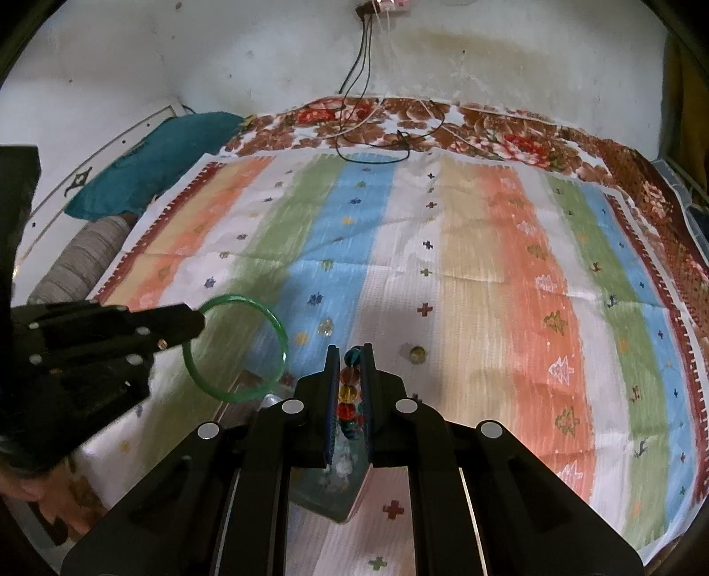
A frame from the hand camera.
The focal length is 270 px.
Input: closest to cam between point (462, 273) and point (241, 134)?
Output: point (462, 273)
Input: How far off is point (358, 233) from whoever took this picture (centimetres)?
Output: about 42.9 cm
Input: Find the real distance, not the image one, between point (358, 233) and point (259, 243). Answer in centimetres.
Output: about 17.1 cm
Input: Given point (259, 243) and point (390, 76), return the one closer to the camera.
Output: point (259, 243)
